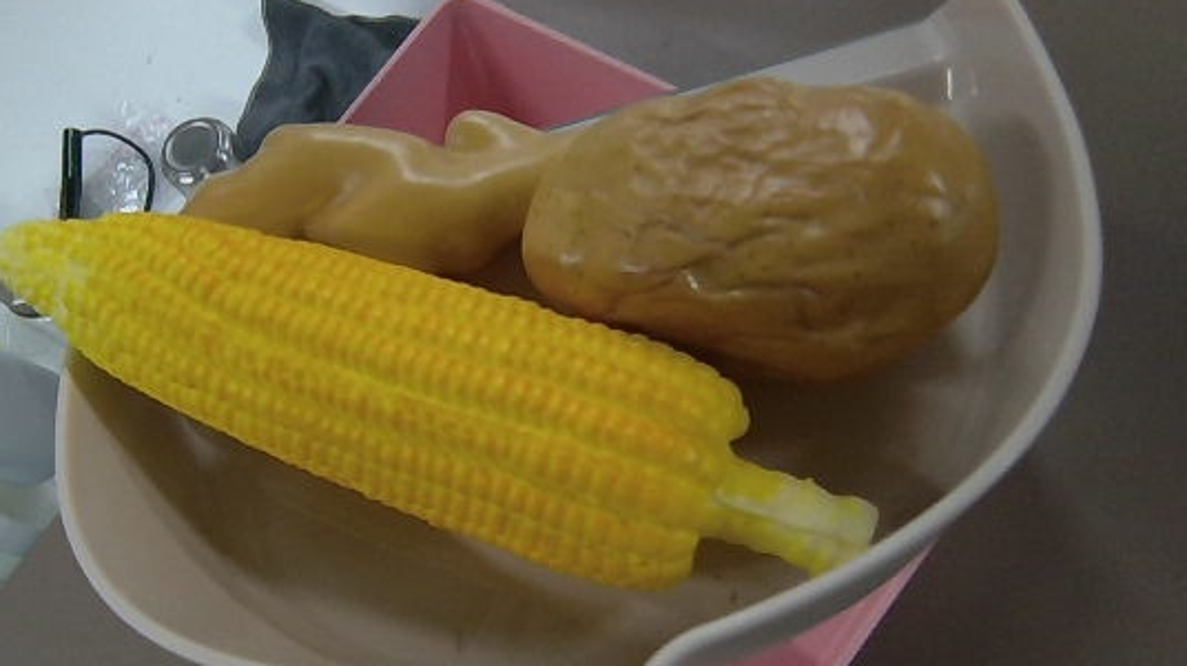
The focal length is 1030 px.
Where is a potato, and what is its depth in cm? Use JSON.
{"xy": [765, 226], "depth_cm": 16.2}
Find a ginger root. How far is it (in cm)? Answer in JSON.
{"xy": [379, 193], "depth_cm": 19.4}
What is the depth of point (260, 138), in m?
0.747
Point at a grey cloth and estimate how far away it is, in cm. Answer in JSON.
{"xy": [313, 43], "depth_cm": 75.8}
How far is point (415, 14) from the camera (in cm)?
77.1
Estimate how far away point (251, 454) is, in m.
0.217
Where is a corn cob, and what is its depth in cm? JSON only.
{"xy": [413, 406], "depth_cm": 16.8}
